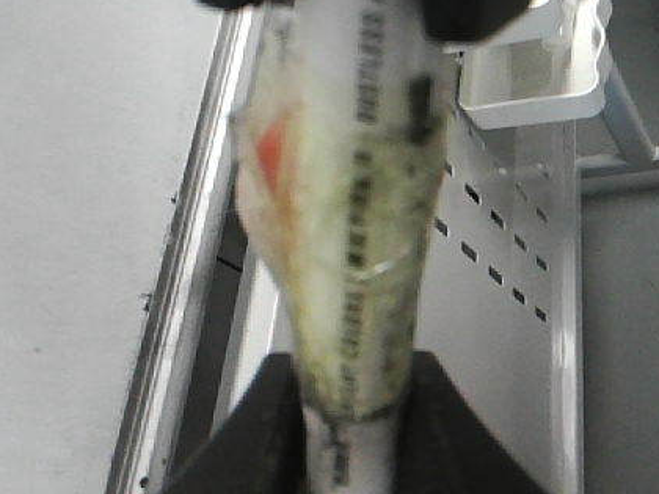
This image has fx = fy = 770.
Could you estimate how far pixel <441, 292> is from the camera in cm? About 43 cm.
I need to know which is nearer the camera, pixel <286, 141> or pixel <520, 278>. Pixel <286, 141>.
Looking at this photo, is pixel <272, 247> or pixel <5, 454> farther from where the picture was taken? Pixel <5, 454>.
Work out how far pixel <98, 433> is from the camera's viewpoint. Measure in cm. About 22 cm.
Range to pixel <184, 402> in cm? About 24 cm.
